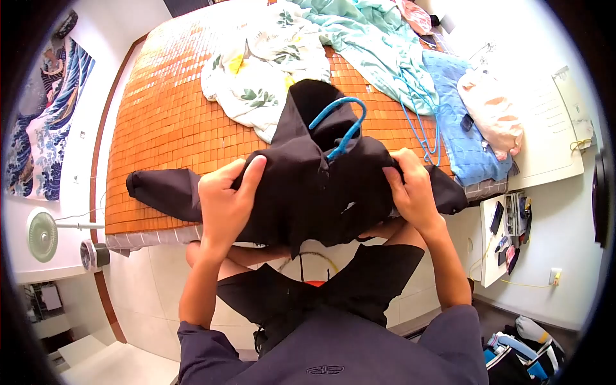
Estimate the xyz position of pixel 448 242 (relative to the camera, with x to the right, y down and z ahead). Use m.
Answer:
(0.252, 0.079, 0.280)

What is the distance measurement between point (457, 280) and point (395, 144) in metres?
0.508

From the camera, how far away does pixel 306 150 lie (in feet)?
0.782

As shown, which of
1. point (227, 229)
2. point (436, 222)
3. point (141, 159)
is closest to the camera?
point (227, 229)

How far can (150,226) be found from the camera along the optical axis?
1.825ft

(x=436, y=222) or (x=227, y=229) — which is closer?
(x=227, y=229)

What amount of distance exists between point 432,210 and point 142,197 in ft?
2.764

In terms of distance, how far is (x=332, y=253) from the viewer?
1.285m

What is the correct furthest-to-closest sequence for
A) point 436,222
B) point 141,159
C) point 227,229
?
point 141,159 → point 436,222 → point 227,229

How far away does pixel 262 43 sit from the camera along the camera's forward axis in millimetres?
595

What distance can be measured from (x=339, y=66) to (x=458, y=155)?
0.598 m

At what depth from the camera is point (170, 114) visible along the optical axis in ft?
2.052

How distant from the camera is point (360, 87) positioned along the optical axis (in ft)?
2.182

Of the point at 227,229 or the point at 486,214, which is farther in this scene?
the point at 486,214

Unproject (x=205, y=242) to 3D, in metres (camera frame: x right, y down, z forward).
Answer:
(-0.143, 0.062, 0.246)

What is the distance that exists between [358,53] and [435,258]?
79.4 centimetres

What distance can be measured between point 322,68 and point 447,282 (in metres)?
0.787

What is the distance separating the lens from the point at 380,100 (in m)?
0.659

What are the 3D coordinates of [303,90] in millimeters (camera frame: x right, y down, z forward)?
(-7, -211, 349)

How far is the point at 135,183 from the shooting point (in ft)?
1.694

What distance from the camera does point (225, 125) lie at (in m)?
0.625

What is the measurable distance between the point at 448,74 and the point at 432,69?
0.087 meters
